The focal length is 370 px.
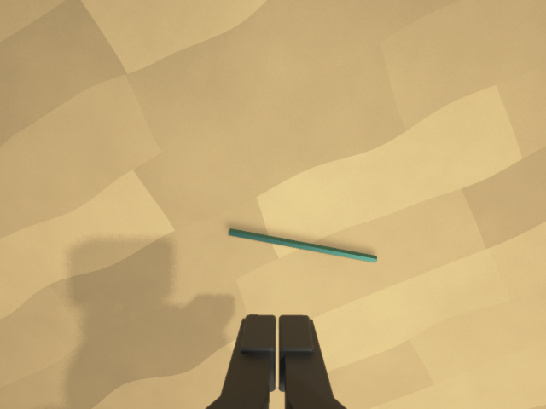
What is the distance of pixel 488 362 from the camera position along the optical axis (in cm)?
19.5

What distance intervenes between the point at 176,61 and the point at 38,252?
116 mm

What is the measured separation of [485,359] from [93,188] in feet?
0.709

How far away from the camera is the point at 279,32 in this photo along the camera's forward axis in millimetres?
147

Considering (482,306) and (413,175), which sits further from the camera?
(482,306)

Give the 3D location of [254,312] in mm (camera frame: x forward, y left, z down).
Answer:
(188, 9, 55)

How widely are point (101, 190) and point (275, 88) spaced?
93 mm

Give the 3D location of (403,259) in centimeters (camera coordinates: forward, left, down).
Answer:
(17.7, -6.3, 2.7)

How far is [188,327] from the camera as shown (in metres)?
0.192

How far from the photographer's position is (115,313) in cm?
19.0

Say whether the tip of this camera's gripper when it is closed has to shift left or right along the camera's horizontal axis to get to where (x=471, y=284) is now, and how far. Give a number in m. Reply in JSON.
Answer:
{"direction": "right", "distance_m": 0.097}

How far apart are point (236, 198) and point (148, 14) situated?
0.084m

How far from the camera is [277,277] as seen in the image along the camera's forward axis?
0.596ft

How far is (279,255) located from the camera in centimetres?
17.8

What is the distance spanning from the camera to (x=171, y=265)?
0.181 m

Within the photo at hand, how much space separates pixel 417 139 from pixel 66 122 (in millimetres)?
153

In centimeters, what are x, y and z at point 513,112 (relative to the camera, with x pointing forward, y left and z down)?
(15.5, -10.2, -3.9)

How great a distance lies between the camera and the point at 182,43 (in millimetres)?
149

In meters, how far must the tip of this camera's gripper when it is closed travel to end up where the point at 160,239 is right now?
0.096

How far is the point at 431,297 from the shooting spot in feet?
0.601

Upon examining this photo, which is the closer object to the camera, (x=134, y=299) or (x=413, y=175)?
(x=413, y=175)

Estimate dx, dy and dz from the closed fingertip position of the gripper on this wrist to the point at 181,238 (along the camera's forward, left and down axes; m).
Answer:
(0.075, 0.045, -0.020)

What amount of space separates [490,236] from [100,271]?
0.622ft
